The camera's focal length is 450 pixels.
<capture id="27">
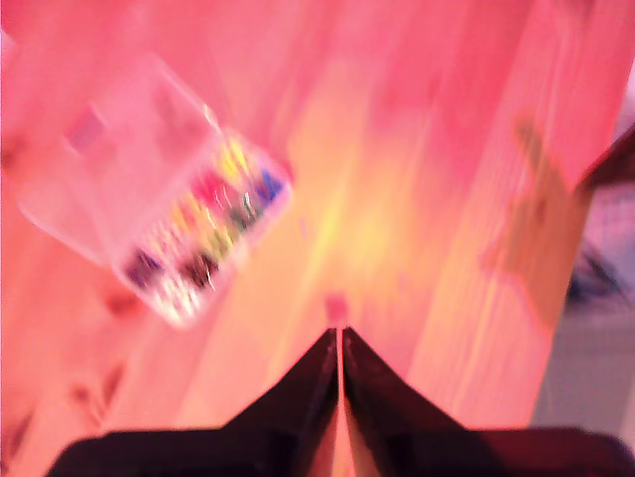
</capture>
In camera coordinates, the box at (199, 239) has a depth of 31 cm.
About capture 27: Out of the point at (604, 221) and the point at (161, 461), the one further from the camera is the point at (604, 221).
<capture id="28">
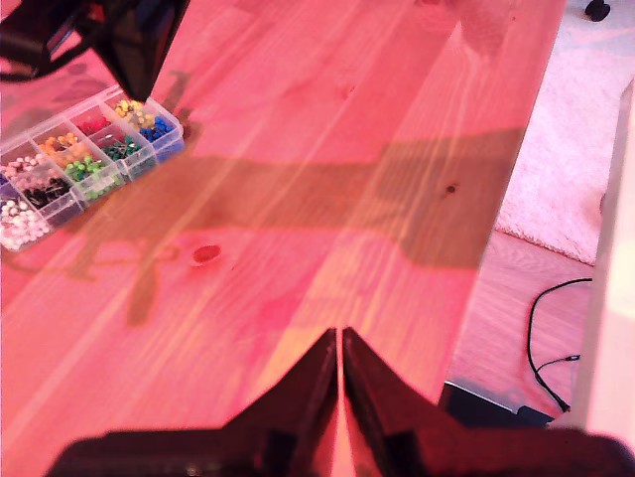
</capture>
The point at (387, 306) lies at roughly 25 cm from the camera.
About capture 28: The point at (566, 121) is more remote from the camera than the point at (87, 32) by 124 cm.
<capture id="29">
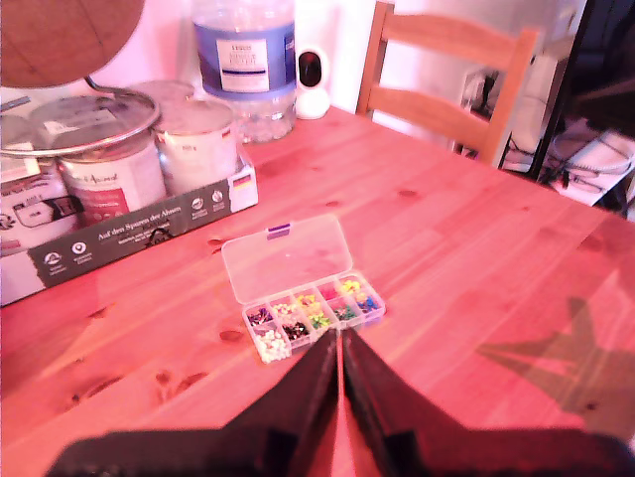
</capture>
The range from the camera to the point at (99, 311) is 44 cm.
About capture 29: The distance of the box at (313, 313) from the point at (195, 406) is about 13 cm.
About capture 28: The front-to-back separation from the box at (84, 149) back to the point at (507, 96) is 7 cm.
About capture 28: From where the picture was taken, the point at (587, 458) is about 5 cm away.
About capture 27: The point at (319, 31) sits 34 cm from the camera.
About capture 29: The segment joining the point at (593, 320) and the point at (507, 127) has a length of 42 cm.
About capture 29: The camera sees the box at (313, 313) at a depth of 42 cm.
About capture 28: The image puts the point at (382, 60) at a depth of 37 cm.
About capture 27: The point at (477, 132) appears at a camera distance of 33 cm.
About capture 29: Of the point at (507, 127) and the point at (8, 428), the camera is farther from the point at (507, 127).
